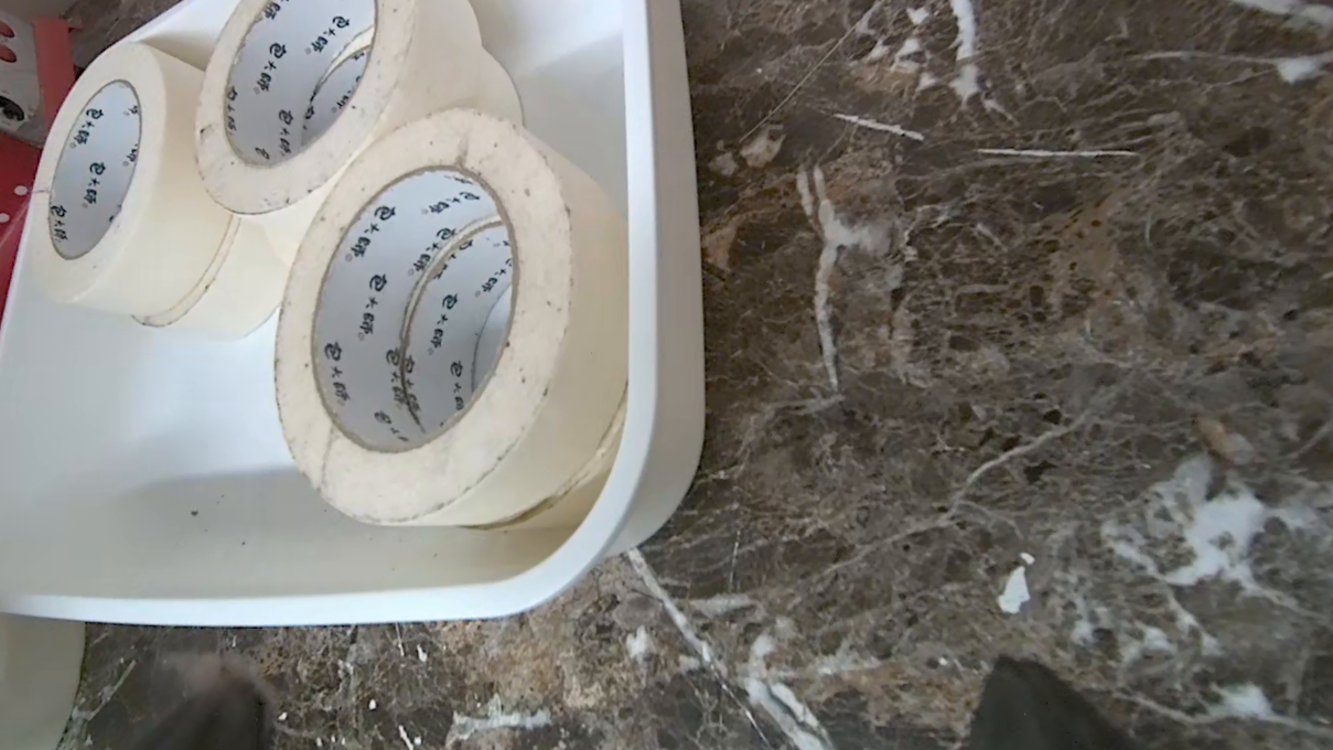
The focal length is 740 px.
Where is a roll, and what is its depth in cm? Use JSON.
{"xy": [451, 344], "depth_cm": 27.8}
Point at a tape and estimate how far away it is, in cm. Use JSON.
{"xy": [371, 63], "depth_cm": 25.8}
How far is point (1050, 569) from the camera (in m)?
0.191
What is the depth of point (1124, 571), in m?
0.184
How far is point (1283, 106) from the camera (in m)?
0.191
